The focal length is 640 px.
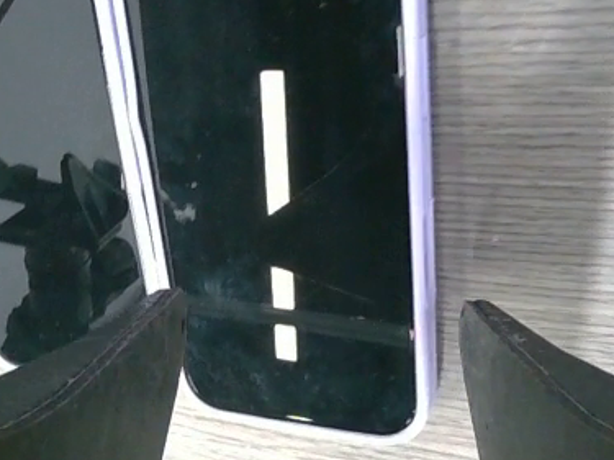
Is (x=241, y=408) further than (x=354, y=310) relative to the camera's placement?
Yes

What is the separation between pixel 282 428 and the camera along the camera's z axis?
0.18 metres

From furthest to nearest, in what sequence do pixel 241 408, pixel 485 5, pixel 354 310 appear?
pixel 241 408 → pixel 354 310 → pixel 485 5

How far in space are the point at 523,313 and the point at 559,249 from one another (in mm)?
19

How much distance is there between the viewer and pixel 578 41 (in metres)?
0.13

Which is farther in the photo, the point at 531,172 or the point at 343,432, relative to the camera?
the point at 343,432

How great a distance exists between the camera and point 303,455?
19.5 centimetres

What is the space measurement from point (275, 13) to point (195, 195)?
0.05 meters

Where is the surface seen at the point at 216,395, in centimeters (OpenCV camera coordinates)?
(-2.6, 4.8, 18.5)

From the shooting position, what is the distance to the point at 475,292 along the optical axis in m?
0.16

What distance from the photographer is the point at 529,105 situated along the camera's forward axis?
0.457ft

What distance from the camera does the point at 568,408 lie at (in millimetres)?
81

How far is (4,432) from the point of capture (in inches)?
2.79

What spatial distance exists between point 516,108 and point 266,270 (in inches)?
2.84

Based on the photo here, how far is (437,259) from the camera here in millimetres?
158

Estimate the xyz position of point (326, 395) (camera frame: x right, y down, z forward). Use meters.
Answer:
(0.005, 0.045, 0.173)

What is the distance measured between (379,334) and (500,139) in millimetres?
56

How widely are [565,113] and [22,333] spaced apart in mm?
173

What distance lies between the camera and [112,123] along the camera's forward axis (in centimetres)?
16.9

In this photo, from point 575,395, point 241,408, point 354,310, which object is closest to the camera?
point 575,395

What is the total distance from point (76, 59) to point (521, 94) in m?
0.11

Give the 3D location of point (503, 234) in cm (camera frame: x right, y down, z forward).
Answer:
(4.7, 0.1, 15.1)

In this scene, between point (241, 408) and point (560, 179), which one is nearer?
point (560, 179)
